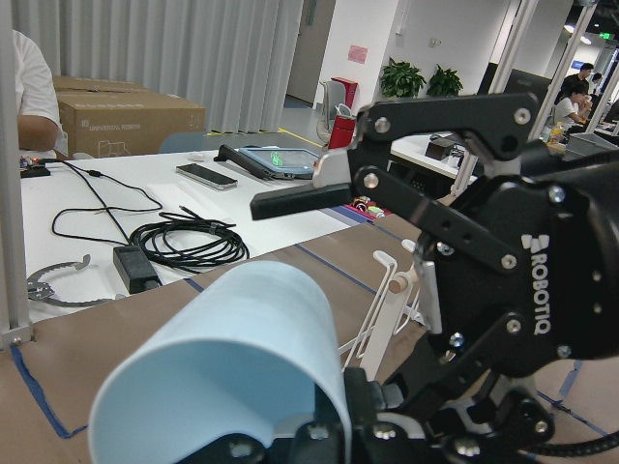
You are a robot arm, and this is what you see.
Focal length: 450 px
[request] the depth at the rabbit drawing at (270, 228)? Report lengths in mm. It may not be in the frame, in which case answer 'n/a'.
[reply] n/a
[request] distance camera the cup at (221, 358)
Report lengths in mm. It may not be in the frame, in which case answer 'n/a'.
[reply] 166 millimetres
